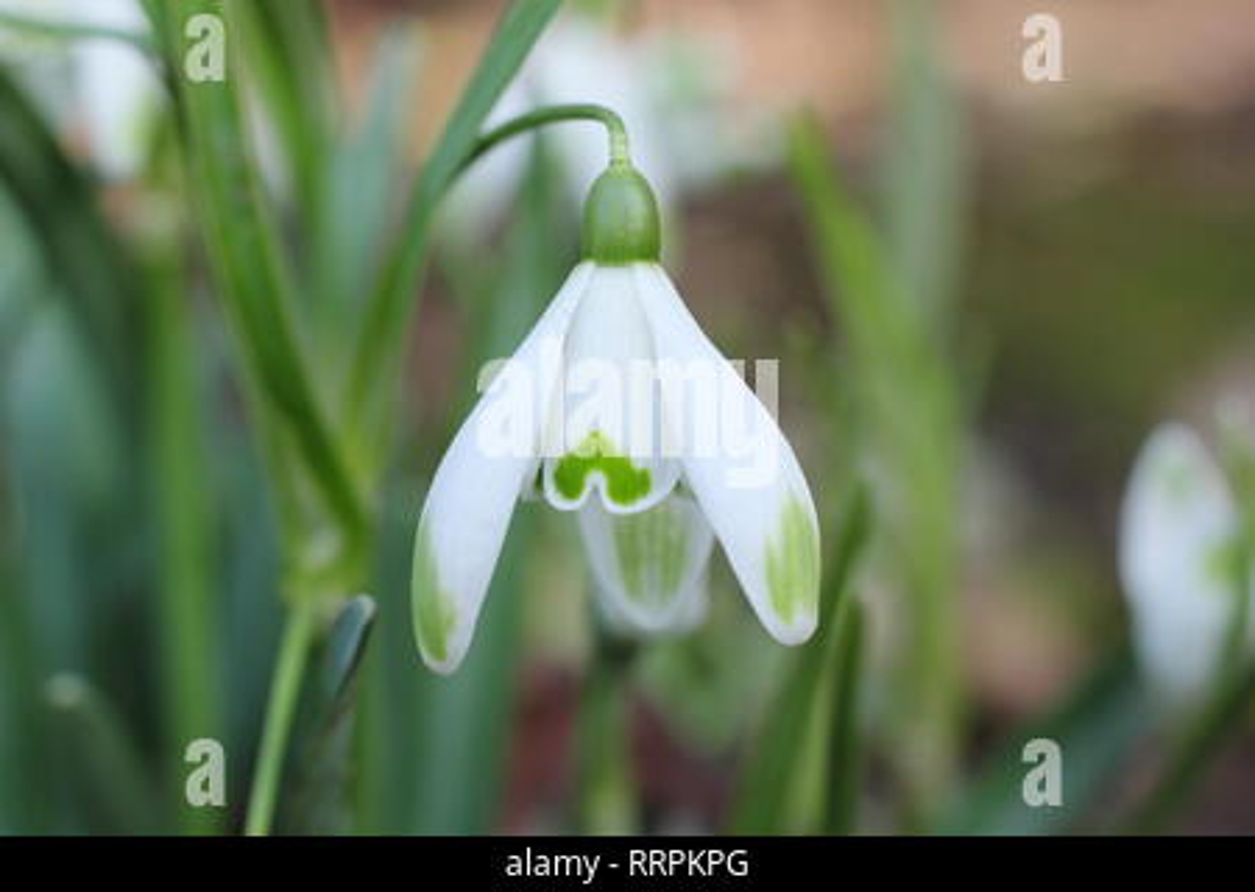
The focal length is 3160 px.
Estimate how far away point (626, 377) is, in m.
0.16
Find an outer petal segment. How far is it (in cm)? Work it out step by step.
Pixel: (483, 486)
Edges: (425, 662), (578, 266)
Size in pixels = sqrt((578 - 425)^2 + (662 - 266)^2) = 425 px
Actual size ≈ 2.1 cm
Distance from the camera = focal length * actual size / size in pixels = 3160 * 2.1 / 425 = 15.6 cm
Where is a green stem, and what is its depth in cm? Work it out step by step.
Pixel: (280, 717)
Edges: (255, 834), (305, 603)
Size in pixels = sqrt((305 - 255)^2 + (834 - 603)^2) = 236 px
Actual size ≈ 1.4 cm
Distance from the camera = focal length * actual size / size in pixels = 3160 * 1.4 / 236 = 18.7 cm
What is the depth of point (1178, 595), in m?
0.20
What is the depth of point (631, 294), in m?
0.16
